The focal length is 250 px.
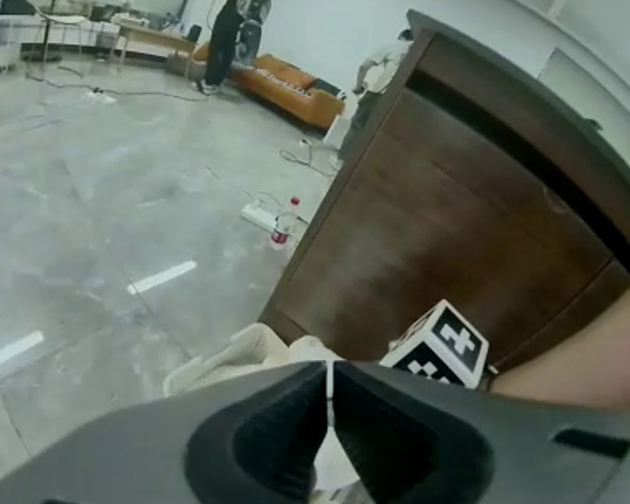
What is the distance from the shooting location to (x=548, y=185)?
23.8 cm

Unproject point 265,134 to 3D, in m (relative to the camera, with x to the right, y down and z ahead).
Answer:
(-0.452, -1.050, 2.086)

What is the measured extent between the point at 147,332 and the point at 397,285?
22.44 inches

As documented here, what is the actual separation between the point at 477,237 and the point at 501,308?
0.129m

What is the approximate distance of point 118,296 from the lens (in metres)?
0.551

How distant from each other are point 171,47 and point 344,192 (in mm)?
3236

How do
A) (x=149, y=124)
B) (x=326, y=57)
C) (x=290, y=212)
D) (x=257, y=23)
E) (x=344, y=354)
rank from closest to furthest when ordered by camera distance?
(x=344, y=354) → (x=290, y=212) → (x=149, y=124) → (x=257, y=23) → (x=326, y=57)

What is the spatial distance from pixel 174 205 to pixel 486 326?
1033 mm

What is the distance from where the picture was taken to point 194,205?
0.951 metres

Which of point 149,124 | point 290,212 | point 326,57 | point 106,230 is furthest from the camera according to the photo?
point 326,57

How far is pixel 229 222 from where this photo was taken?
3.213 ft

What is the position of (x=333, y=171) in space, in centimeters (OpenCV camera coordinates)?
(16.1, -72.6, 215.9)

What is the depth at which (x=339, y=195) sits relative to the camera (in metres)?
0.364

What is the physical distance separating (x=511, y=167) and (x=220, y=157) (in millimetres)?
1445

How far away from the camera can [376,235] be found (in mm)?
366

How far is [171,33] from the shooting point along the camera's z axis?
2.466 meters

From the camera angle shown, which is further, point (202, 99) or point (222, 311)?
point (202, 99)

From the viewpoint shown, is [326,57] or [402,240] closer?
[402,240]

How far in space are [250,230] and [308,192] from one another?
0.663 metres

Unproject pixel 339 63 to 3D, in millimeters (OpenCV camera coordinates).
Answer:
(320, -2535, 2834)

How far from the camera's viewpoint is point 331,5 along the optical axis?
8.317ft

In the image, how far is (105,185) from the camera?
2.556 feet

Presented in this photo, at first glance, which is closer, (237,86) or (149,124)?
(149,124)
